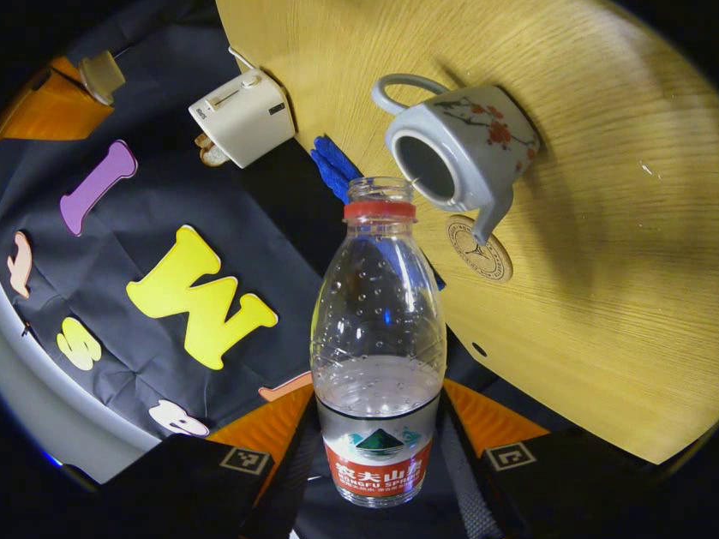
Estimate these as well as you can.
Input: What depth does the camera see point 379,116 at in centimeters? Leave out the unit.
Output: 23.3
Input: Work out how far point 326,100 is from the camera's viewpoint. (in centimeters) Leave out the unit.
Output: 29.0
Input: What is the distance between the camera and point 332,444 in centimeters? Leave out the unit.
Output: 9.8
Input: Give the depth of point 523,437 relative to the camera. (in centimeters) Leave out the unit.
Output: 6.8
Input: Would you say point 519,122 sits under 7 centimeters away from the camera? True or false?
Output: False
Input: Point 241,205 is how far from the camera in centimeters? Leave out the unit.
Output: 58.5
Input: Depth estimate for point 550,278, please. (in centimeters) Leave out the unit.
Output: 18.8
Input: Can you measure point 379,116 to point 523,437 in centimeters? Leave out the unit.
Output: 29.5
